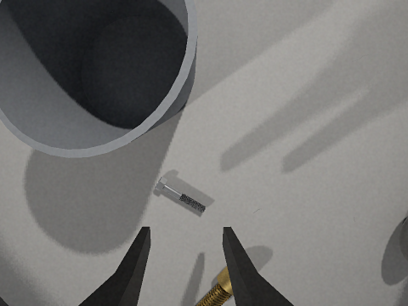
How far is the bolt seen at (179, 195) from me, looking through this camera? Round it.
Answer:
~20 centimetres
camera to the spot at (301, 96) longer than camera to the spot at (136, 3)? Reply YES or NO.
Answer:
YES
Is it the spot at (361, 79) or the spot at (362, 305) that's closer to the camera?
Answer:
The spot at (361, 79)
Quick one: the spot at (351, 254) nearer the lens than the mug seen at (88, 70)? Reply YES or NO.
Answer:
NO
Could you estimate how far the spot at (317, 174) is from the camera? Round it.
Answer:
~21 centimetres
the depth at the spot at (191, 177)? Round it.
Answer:
~20 centimetres
What is the true 3D distance from the spot at (191, 177) to the spot at (361, 79)? Round it.
Answer:
~16 centimetres
